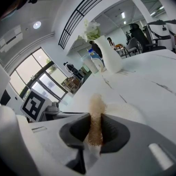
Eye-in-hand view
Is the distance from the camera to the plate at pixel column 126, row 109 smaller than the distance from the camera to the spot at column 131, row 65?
Yes
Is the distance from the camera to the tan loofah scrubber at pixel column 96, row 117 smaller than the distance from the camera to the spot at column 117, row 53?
Yes
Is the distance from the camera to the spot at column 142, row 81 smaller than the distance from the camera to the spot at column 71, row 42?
Yes
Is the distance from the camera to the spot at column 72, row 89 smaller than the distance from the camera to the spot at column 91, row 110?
No
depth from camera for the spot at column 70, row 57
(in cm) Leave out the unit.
403.7
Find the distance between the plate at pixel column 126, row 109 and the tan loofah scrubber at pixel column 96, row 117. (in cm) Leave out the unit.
8.2
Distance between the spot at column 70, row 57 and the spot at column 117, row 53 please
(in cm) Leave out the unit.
483.5
